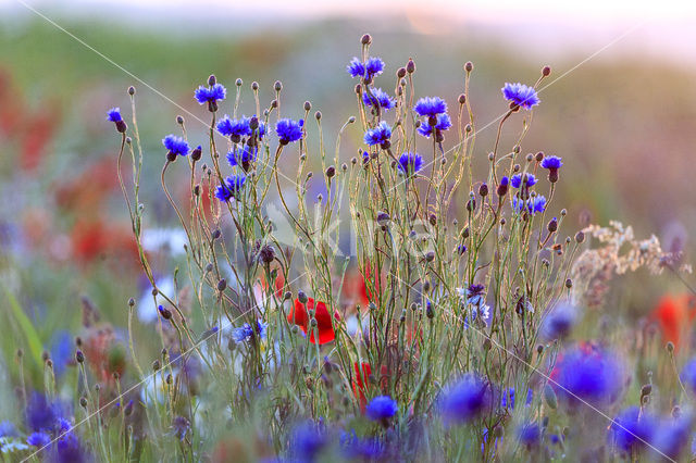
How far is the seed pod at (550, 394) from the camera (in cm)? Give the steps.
Edge pixels: (546, 384), (555, 408)
Actual size ≈ 2.7 cm
Size in the image = √((555 − 546)² + (408 − 384)²) = 26 px
Focal length ≈ 2830 px
Depth = focal length × actual size ÷ size in the image = 2830 × 2.7 ÷ 26 = 293.9 cm
